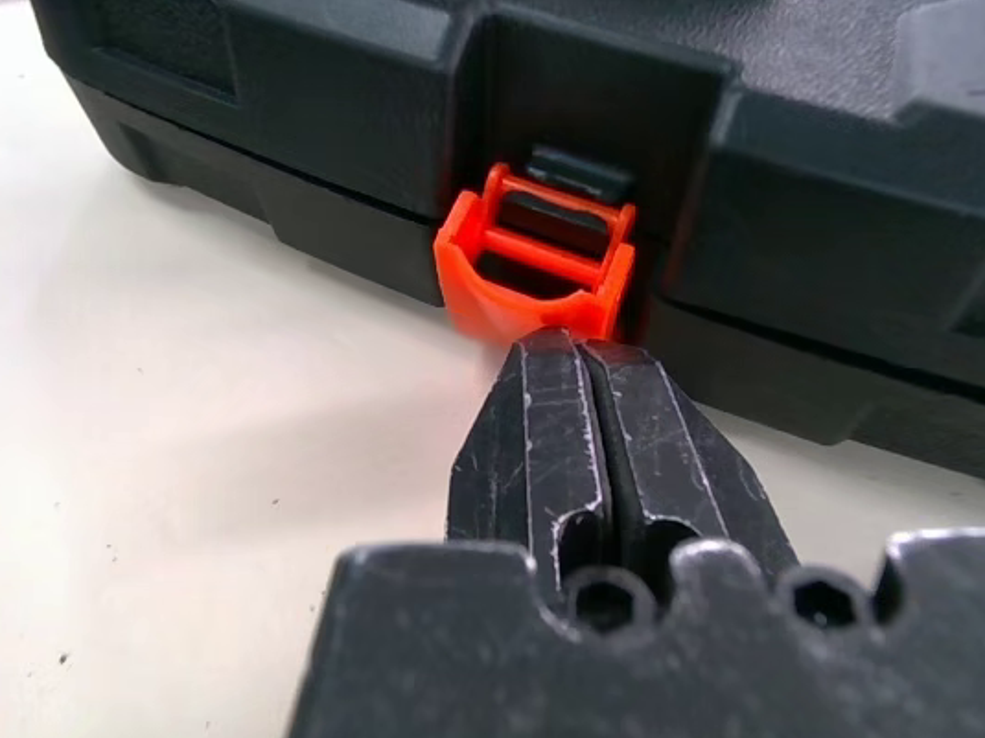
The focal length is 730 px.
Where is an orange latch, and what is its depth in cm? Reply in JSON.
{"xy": [540, 256], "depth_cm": 10.0}
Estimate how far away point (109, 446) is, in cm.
11.9
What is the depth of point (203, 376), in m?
0.128
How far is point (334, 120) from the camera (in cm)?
10.8
